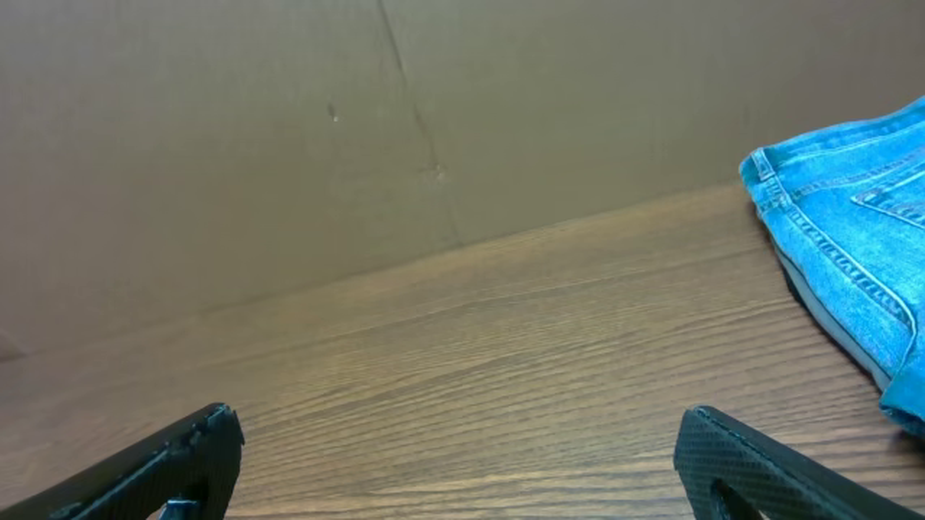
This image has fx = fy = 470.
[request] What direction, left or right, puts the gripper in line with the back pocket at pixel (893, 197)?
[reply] right
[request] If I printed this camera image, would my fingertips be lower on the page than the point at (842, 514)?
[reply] no
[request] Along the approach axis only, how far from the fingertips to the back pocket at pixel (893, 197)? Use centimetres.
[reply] 28.2 centimetres
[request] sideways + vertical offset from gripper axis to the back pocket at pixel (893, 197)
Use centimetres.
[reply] right 34.0 centimetres / down 3.6 centimetres
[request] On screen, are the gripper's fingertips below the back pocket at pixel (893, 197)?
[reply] yes
